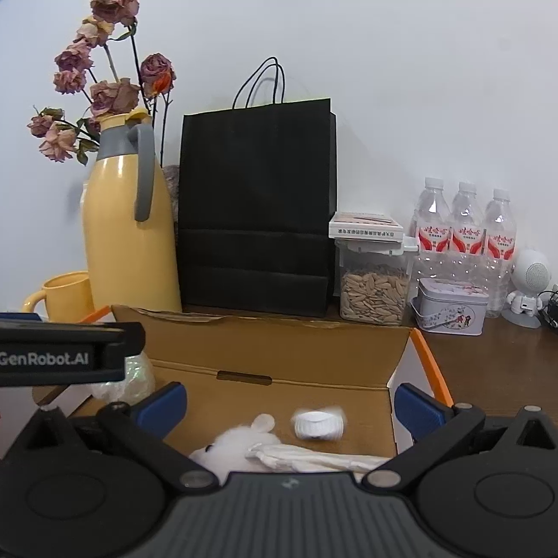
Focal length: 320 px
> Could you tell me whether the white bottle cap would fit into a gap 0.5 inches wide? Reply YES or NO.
NO.
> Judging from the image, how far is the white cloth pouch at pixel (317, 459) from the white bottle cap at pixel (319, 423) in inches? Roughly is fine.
About 4 inches.
